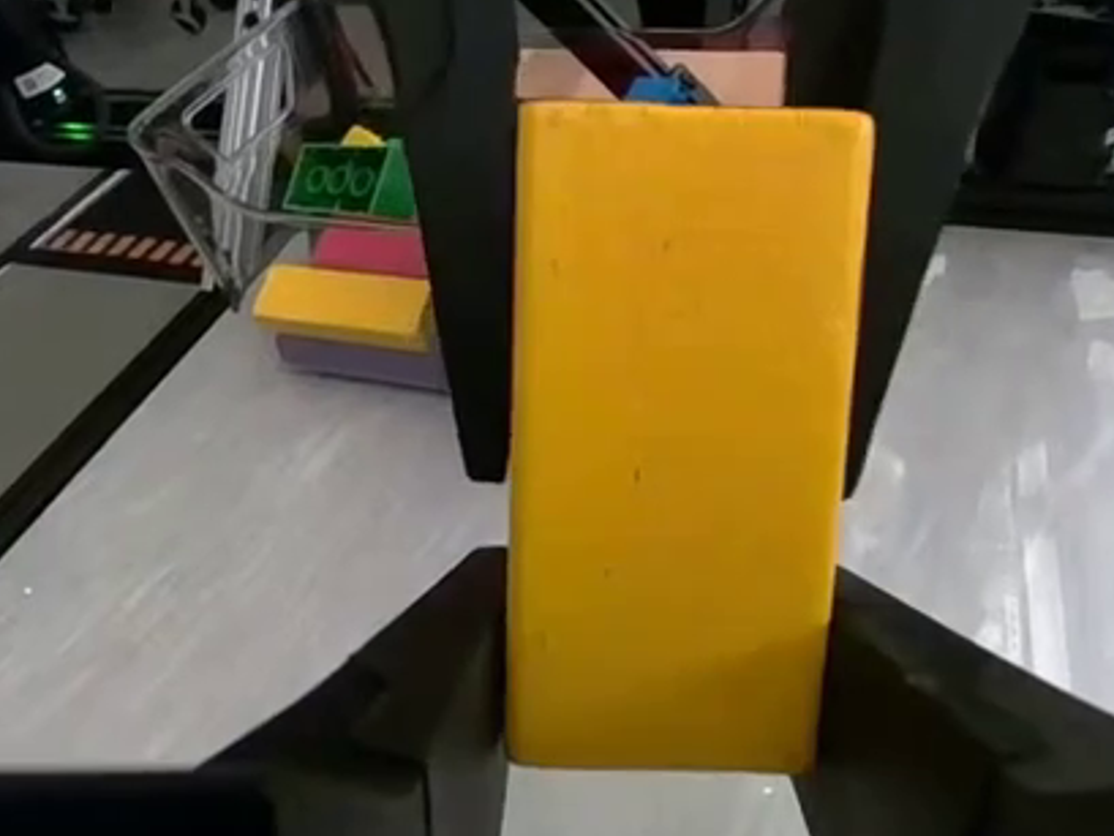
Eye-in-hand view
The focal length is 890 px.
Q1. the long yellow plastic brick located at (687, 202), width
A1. 29 mm

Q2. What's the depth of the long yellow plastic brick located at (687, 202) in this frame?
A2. 73 mm

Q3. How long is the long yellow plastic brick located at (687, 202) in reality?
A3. 59 mm

